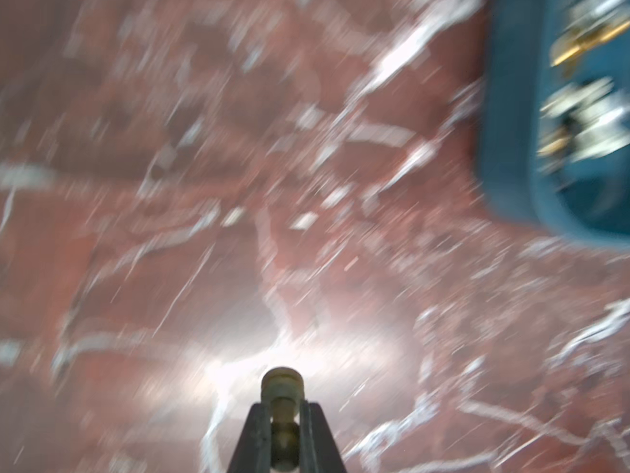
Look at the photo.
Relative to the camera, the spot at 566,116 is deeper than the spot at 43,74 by 103 millimetres.
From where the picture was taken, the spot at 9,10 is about 169 millimetres away.
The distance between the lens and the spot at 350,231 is 242 millimetres.
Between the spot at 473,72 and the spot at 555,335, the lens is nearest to the spot at 473,72.
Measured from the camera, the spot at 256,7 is 208 millimetres away.
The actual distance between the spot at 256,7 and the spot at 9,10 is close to 145 millimetres.
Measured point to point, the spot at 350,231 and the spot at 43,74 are 218 millimetres apart.
